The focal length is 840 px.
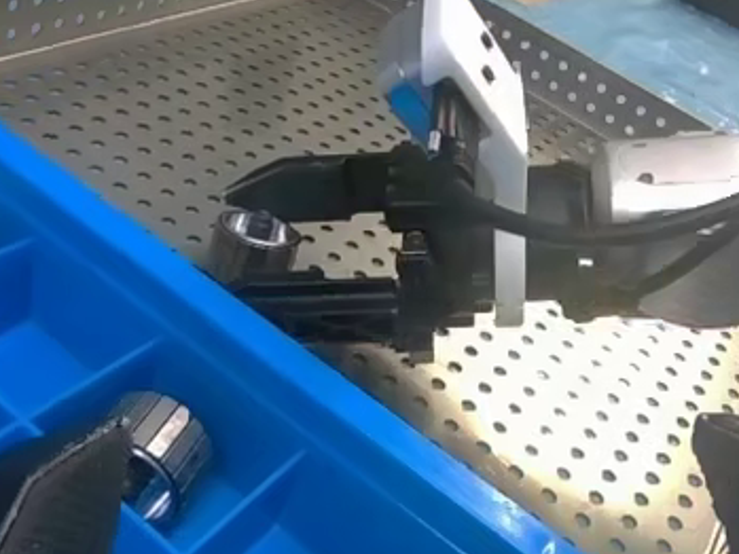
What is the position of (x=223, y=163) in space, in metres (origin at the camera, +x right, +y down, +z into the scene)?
(-0.070, -0.054, 0.405)

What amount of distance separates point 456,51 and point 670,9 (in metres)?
0.695

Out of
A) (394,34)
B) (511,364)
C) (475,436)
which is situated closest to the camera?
(394,34)

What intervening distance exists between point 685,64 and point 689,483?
0.504m

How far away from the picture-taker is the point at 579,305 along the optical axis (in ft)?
0.930

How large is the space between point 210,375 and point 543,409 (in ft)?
0.511

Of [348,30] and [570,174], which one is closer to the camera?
[570,174]

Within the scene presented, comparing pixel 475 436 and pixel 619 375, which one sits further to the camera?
pixel 619 375

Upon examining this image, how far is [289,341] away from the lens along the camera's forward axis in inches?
9.28

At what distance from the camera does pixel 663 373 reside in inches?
15.06

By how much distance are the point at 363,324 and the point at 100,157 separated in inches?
6.52

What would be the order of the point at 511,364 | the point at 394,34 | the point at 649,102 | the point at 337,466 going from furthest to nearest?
1. the point at 649,102
2. the point at 511,364
3. the point at 394,34
4. the point at 337,466

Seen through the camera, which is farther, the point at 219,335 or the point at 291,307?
the point at 291,307

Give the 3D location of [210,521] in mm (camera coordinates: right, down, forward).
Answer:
(-47, 72, 236)

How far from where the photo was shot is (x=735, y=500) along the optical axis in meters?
0.094

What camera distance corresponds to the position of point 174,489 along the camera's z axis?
0.218m

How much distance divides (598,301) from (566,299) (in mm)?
10

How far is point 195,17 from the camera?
51.7 cm

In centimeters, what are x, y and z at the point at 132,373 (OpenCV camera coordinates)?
(-6.9, 2.9, 23.9)

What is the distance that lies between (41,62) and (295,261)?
7.11 inches

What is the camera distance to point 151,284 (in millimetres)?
243

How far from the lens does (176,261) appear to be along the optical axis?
248 millimetres

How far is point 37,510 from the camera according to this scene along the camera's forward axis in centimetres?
7.3
